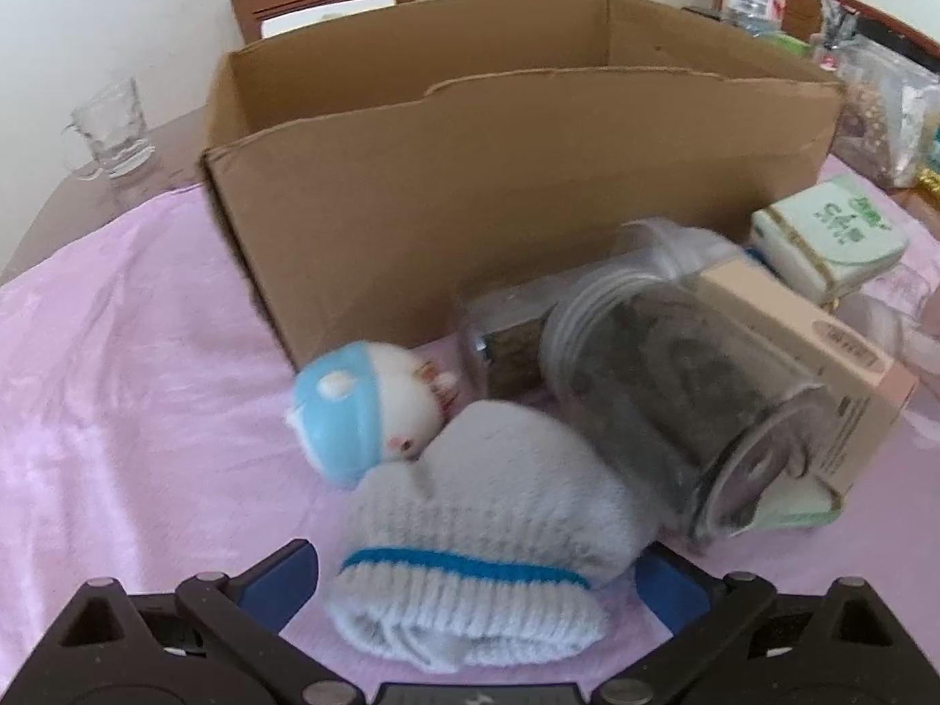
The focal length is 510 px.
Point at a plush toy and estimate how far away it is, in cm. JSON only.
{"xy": [376, 411], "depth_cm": 14.3}
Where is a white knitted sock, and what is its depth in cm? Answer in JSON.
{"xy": [485, 533], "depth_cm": 11.5}
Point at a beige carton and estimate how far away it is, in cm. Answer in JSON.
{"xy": [804, 370], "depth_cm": 10.6}
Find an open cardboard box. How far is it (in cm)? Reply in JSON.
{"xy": [485, 140], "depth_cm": 13.6}
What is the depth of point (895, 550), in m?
0.140
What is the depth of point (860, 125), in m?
0.291
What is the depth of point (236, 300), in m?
0.232
